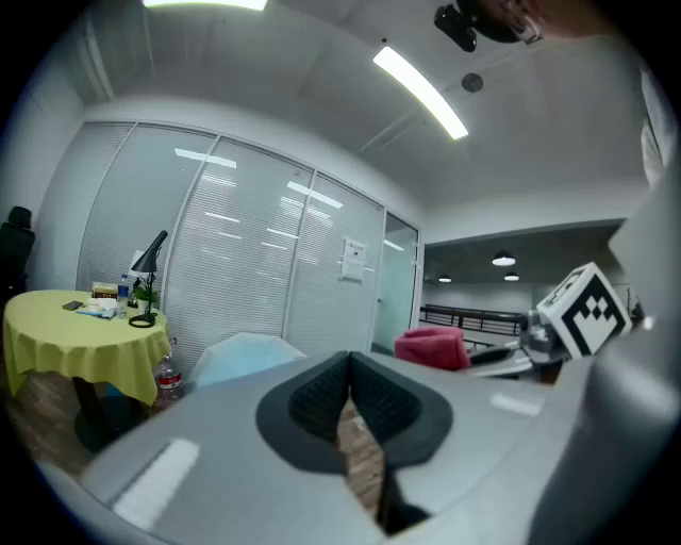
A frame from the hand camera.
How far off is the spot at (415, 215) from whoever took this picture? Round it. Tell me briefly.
Approximately 10 ft.
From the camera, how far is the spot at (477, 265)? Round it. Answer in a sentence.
I'd estimate 12 ft.
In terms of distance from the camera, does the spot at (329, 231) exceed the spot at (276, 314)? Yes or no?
Yes.
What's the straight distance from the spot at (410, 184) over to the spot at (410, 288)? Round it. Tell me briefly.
Estimated: 7 ft.
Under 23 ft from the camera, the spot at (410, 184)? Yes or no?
Yes.
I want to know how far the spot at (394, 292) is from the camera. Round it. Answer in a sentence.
That's 9 ft.
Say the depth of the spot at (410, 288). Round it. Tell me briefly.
Around 10 ft.
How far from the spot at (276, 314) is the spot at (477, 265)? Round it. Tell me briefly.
About 16 ft.
